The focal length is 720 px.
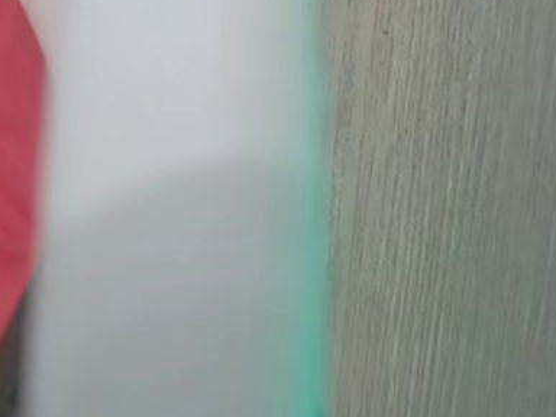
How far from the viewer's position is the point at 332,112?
0.22 m

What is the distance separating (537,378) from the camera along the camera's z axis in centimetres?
23.4

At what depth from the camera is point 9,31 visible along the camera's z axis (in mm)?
150

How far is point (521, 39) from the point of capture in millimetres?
221

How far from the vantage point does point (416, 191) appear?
0.23 metres

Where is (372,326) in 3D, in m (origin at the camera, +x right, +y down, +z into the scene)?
(0.026, 0.033, 0.228)

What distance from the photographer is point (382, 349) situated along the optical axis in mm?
230

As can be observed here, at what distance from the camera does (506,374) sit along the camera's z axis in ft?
0.77

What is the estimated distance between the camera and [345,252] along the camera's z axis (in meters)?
0.23

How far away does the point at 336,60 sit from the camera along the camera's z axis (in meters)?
0.22
